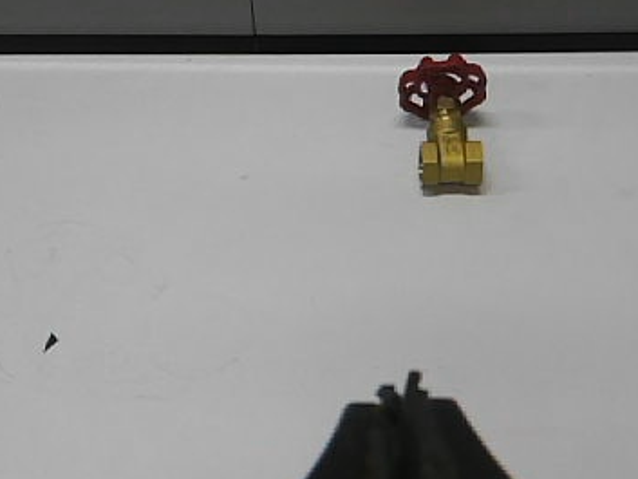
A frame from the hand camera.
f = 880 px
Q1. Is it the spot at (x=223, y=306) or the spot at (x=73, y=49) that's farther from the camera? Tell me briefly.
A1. the spot at (x=73, y=49)

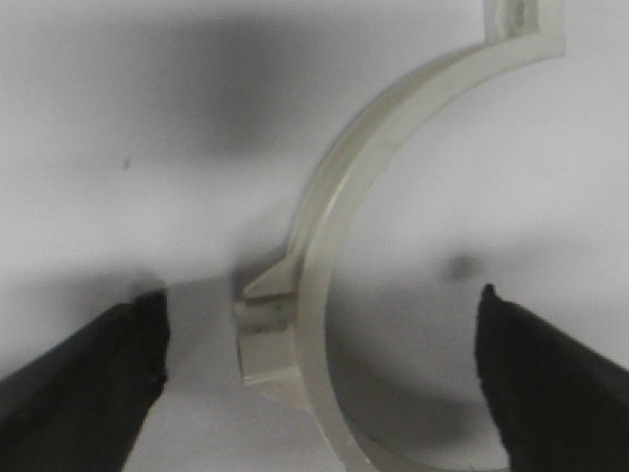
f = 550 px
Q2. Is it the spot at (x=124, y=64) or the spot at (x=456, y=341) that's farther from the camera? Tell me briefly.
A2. the spot at (x=456, y=341)

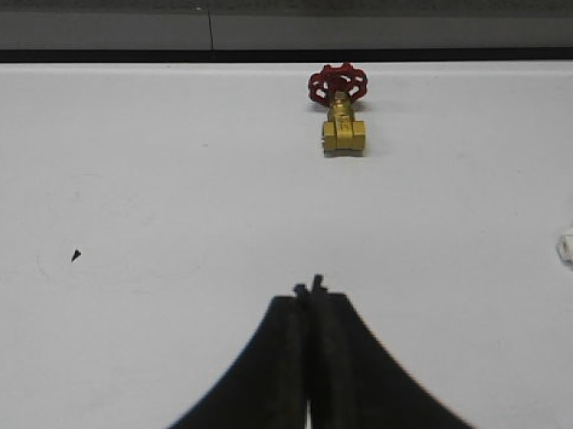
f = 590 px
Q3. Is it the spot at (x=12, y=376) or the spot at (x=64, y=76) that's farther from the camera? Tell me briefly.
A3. the spot at (x=64, y=76)

